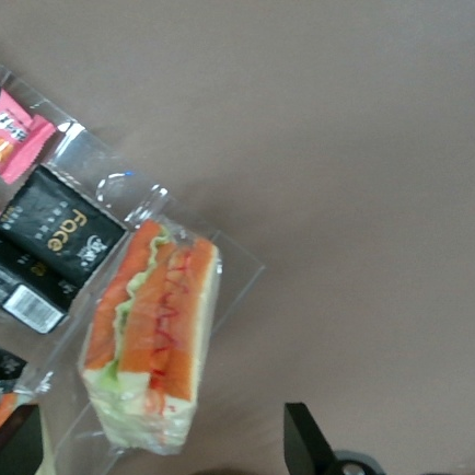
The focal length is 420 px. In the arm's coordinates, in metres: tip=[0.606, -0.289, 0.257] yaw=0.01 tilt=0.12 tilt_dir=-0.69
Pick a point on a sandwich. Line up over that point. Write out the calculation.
Sandwich: pixel (148, 336)
Spot straight below the gripper: (166, 397)
Error right in the image ≈ -0.007 m
Error up in the image ≈ 0.019 m
Image right, in the arm's axes = (cos(yaw), sin(yaw)) = (cos(0.01), sin(0.01)) = (1.000, 0.010)
Image up, in the arm's axes = (-sin(yaw), cos(yaw)) = (-0.010, 1.000)
Move = error right × image right + error up × image up = -0.007 × (1.000, 0.010) + 0.019 × (-0.010, 1.000) = (-0.007, 0.019) m
Target = tip + move = (0.606, -0.289) + (-0.007, 0.019) = (0.599, -0.270) m
Length of the move = √((-0.007)² + 0.019²) = 0.02025 m
Lined up already (within 0.02 m)? 0.02025 ≥ 0.02, so no
